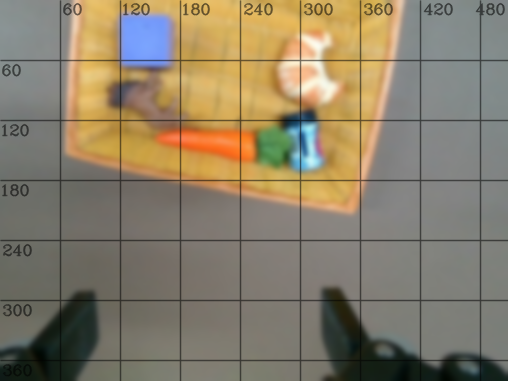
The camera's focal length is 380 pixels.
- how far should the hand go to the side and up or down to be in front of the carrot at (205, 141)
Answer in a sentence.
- Translate 0.027 m left and 0.037 m up.
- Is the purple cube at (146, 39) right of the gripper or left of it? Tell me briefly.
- Left, I think.
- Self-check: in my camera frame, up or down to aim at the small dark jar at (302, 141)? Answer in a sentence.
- The answer is up.
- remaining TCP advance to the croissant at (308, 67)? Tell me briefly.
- 0.336 m in the pointing direction.
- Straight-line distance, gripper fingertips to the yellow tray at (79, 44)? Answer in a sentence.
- I estimate 0.401 m.
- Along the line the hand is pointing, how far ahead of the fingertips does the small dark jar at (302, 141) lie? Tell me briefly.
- Roughly 0.342 m.
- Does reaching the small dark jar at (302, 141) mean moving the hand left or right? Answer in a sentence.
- That's right.
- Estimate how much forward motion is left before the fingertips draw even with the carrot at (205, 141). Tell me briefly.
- Approx. 0.364 m.
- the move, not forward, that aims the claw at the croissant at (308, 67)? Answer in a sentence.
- Translate 0.105 m right and 0.133 m up.
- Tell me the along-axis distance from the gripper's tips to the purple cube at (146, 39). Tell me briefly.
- 0.321 m in the pointing direction.
